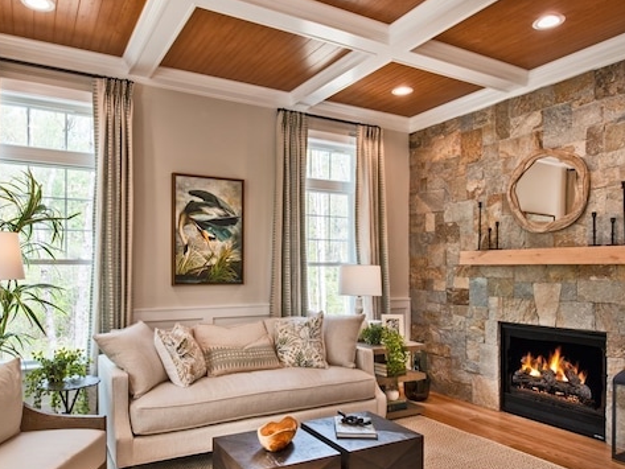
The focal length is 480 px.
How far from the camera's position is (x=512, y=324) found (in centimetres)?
451

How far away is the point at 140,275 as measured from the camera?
3.95 m

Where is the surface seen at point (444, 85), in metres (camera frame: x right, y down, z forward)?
(1.19, -1.36, 4.54)

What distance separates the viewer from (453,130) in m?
5.14

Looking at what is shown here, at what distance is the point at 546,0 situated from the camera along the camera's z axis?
312cm

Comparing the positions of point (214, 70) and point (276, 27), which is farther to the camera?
point (214, 70)

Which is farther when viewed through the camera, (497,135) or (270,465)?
(497,135)

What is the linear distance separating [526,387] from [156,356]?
10.7 feet

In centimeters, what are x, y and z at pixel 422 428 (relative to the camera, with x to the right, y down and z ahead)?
(89, 158, 393)

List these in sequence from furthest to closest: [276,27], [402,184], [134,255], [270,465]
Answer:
[402,184] → [134,255] → [276,27] → [270,465]

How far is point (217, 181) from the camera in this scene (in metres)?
4.34

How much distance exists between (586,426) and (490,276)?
1.44 m

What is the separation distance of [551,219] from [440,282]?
1354 millimetres

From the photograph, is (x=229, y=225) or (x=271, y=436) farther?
(x=229, y=225)

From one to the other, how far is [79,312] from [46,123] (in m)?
1.53

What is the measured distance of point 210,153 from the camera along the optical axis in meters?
4.35

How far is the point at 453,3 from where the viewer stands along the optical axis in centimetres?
303

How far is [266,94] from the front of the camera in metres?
4.59

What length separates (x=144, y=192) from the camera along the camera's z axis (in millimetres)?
4005

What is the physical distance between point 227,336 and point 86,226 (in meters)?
1.47

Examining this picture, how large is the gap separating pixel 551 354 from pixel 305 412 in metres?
2.28

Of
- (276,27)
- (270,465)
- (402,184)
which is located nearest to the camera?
(270,465)

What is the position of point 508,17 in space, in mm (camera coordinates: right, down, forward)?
(1279, -1424, 3321)
